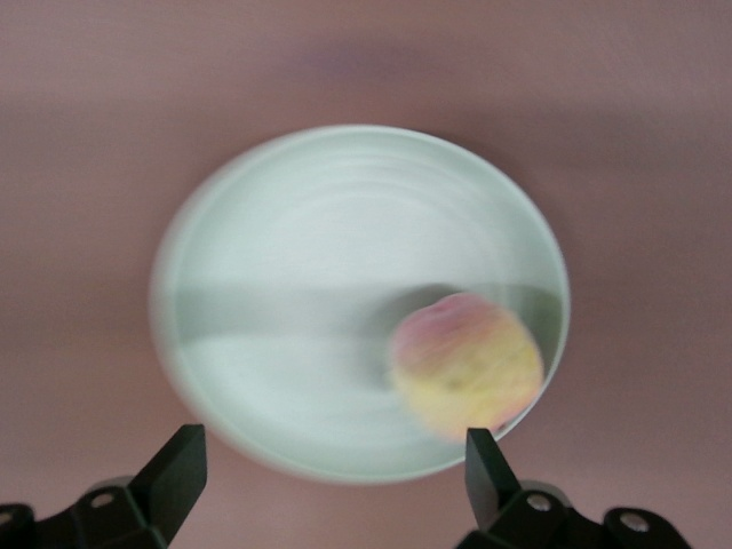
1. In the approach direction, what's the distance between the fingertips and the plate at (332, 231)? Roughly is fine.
about 10 centimeters
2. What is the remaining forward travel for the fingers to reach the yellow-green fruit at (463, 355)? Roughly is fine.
about 5 centimeters
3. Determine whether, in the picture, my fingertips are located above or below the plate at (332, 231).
below
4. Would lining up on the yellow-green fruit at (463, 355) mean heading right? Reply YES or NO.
YES
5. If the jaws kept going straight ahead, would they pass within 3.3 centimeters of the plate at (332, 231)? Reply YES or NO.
NO
